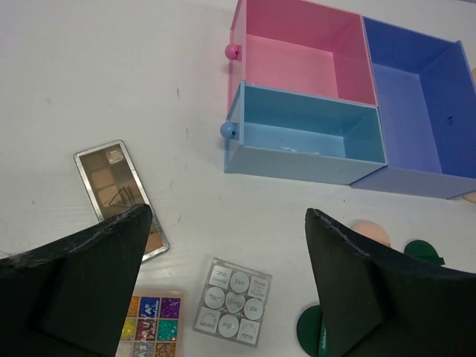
The nude palette at [119, 195] sits, compared with the little grey grid palette at [233, 301], to the left in the photo.
Toward the nude palette at [119, 195], the glittery colour palette at [149, 320] must move in the image in this vertical direction: up.
Left/right direction to push the glittery colour palette at [149, 320] to the little grey grid palette at [233, 301]: right.
Looking at the image, the little grey grid palette at [233, 301] is positioned relative to the nude palette at [119, 195] in this vertical direction: down.
